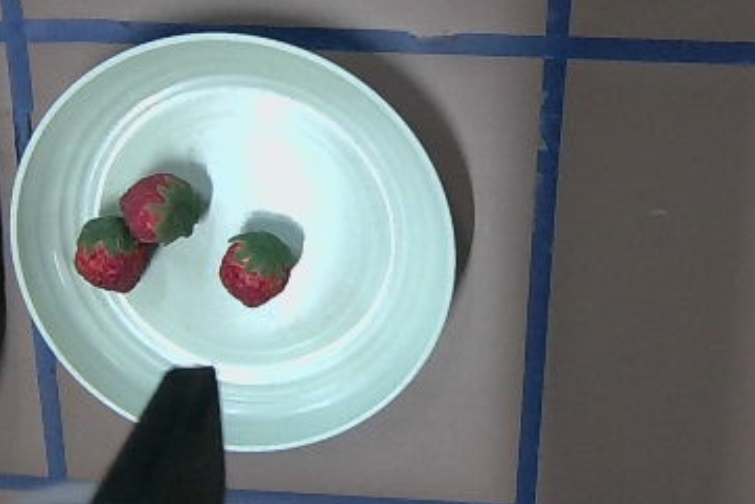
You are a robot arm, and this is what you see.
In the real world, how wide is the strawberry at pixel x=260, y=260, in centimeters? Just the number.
2.9
